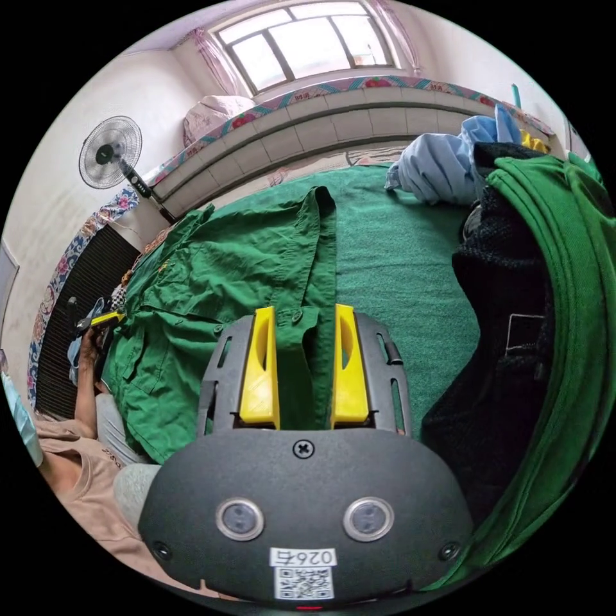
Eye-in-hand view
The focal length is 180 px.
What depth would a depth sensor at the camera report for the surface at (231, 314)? Depth: 335 millimeters.
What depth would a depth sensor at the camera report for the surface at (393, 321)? Depth: 244 millimeters.
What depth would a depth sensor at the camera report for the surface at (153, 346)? Depth: 404 millimeters.
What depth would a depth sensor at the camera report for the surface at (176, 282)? Depth: 512 millimeters.
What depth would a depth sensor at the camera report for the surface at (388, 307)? Depth: 255 millimeters.
